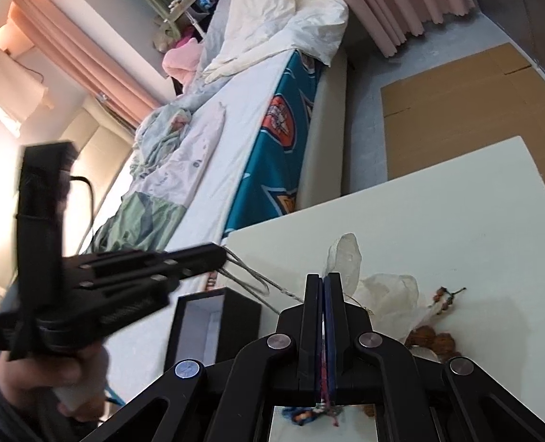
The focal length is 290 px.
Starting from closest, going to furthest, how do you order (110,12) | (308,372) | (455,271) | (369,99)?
(308,372) < (455,271) < (369,99) < (110,12)

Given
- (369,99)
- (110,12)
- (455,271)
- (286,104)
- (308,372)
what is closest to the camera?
(308,372)

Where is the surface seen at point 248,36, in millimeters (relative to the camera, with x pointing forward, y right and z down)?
(1165, -142, -842)

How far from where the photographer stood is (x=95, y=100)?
2.12 meters

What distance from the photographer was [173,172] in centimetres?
80.0

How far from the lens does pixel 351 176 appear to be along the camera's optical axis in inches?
40.87

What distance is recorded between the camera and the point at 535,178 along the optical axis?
0.608 feet

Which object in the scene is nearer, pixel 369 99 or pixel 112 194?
pixel 369 99

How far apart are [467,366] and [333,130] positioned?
3.182ft

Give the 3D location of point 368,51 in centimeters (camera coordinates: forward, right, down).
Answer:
(142.3, 52.0, -98.3)

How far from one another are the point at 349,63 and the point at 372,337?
172.8 centimetres

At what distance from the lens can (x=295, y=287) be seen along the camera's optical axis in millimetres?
333

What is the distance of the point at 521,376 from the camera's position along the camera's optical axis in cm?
12.8

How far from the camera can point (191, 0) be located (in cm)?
148.1

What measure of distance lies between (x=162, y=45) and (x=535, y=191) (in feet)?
7.91

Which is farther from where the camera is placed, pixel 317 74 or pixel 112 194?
pixel 112 194

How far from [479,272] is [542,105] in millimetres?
878

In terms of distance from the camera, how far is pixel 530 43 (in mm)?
603

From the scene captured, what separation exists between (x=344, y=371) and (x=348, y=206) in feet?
0.94

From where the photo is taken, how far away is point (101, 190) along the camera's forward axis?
2.12m

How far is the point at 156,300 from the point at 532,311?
0.25 m

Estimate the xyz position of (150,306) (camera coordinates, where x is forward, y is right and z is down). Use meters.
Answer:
(0.141, -0.065, 0.045)

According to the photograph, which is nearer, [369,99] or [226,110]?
[226,110]
